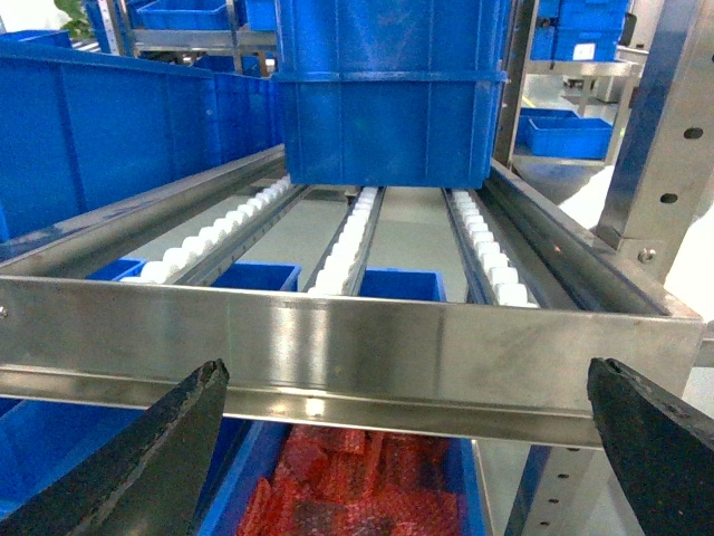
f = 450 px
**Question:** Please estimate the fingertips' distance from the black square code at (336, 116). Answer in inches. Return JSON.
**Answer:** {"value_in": null}

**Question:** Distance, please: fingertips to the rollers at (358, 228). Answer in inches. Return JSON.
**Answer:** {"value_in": 17}

